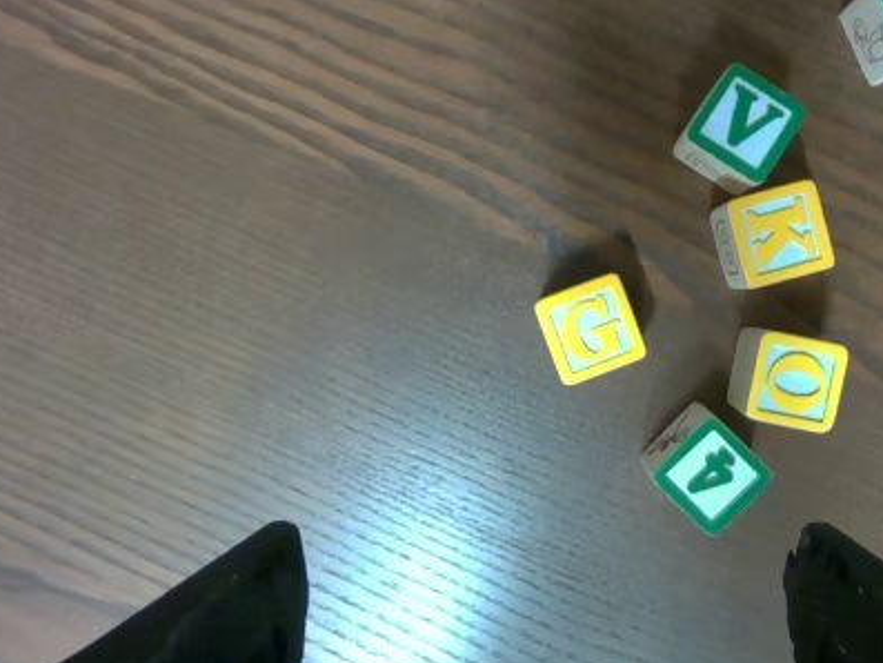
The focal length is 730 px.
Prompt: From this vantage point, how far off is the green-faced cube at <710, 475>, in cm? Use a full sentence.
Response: From where the picture was taken, the green-faced cube at <710, 475> is about 24.1 centimetres away.

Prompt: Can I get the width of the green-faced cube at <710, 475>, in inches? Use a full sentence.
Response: The physical width of the green-faced cube at <710, 475> comes out to 1.4 inches.

